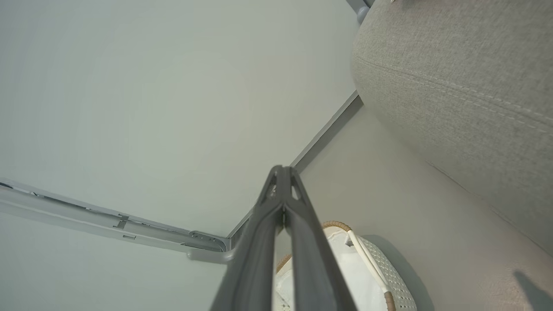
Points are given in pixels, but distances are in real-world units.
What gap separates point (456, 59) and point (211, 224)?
2.939ft

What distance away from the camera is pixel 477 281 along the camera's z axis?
0.331 meters

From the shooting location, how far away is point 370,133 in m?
0.638

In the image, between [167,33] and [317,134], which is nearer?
[167,33]

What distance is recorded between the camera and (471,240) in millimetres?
360

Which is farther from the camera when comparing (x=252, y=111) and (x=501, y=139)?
(x=252, y=111)

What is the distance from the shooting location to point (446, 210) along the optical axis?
1.345 ft

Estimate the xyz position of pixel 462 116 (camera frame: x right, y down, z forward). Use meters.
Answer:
(0.160, -0.033, 0.178)

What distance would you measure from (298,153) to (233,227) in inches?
17.36

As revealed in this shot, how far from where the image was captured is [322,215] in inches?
26.04

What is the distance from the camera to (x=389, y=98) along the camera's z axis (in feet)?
0.880

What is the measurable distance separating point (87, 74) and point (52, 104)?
13.2cm

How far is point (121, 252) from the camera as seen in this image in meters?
0.627

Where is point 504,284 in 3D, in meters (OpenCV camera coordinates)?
(0.353, 0.201, 0.305)

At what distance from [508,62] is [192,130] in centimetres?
64.4

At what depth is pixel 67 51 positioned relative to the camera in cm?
46.1

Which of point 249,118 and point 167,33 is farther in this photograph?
point 249,118

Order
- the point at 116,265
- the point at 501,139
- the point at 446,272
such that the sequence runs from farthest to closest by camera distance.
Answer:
the point at 116,265, the point at 446,272, the point at 501,139

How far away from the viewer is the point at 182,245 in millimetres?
765

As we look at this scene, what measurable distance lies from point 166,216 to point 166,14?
2.197 feet

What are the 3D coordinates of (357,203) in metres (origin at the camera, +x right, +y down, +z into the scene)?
(0.221, 0.132, 0.577)

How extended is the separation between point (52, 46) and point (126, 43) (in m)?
0.162

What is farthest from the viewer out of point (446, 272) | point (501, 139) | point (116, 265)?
point (116, 265)
